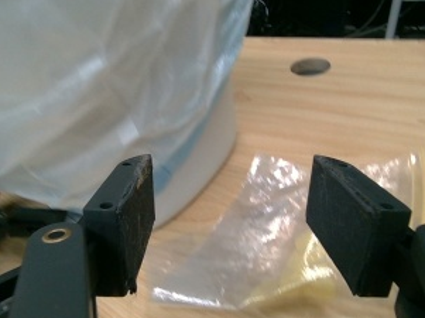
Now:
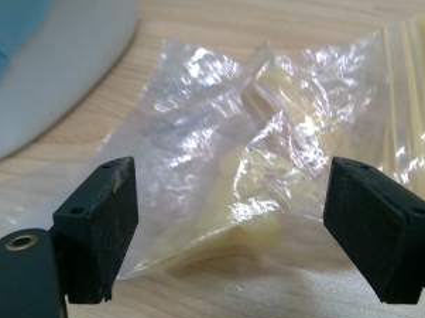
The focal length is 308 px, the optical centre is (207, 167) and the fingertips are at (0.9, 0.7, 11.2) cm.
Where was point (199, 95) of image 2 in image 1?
[280, 192]
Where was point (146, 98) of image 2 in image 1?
[243, 192]
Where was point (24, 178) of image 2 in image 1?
[168, 243]
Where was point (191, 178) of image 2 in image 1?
[275, 251]
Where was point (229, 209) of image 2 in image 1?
[301, 272]
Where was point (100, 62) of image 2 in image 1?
[214, 168]
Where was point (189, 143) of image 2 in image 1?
[274, 226]
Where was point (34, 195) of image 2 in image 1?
[176, 255]
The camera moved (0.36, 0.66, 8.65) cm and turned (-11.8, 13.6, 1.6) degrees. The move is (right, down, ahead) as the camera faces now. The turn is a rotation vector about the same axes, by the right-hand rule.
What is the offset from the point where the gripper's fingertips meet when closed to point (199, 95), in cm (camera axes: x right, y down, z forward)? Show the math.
Match in image 1: (280, 192)
Lens distortion: small
With the camera's turn undone = (280, 192) rotated by (11.8, -13.6, -1.6) degrees = (205, 127)
Parallax in y = 127 - 95 = 32 px
Pixels from centre = 127 - 167 = -40 px
Depth = (focal length × move down - pixels from centre × move ahead) / parallax = (308 × 0.66 - (-40) × 8.65) / 32 = (203.28 - (-346)) / 32 = 549.28 / 32 = 17.2 cm
Right of the camera = (x - centre x) × depth / focal length = (199 - 207) × 17.2 / 308 = -0.4 cm
Down from the camera = (y - centre y) × depth / focal length = (95 - 167) × 17.2 / 308 = -4.0 cm
From the fingertips = (right, down, depth) - fingertips = (-0.4, -4.0, 17.2) - (0.9, 0.7, 11.2) = (-1.3, -4.7, 6.0) cm
Would the fingertips close on that exact spot? no
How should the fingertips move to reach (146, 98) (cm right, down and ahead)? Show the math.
Match in image 1: (243, 192)
Lens distortion: small
With the camera's turn undone = (243, 192) rotated by (11.8, -13.6, -1.6) degrees = (169, 128)
Parallax in y = 128 - 98 = 30 px
Pixels from centre = 128 - 167 = -39 px
Depth = (focal length × move down - pixels from centre × move ahead) / parallax = (308 × 0.66 - (-39) × 8.65) / 30 = (203.28 - (-337.35)) / 30 = 540.63 / 30 = 18.0 cm
Right of the camera = (x - centre x) × depth / focal length = (146 - 207) × 18.0 / 308 = -3.6 cm
Down from the camera = (y - centre y) × depth / focal length = (98 - 167) × 18.0 / 308 = -4.0 cm
From the fingertips = (right, down, depth) - fingertips = (-3.6, -4.0, 18.0) - (0.9, 0.7, 11.2) = (-4.5, -4.7, 6.8) cm
Would the fingertips close on that exact spot? no
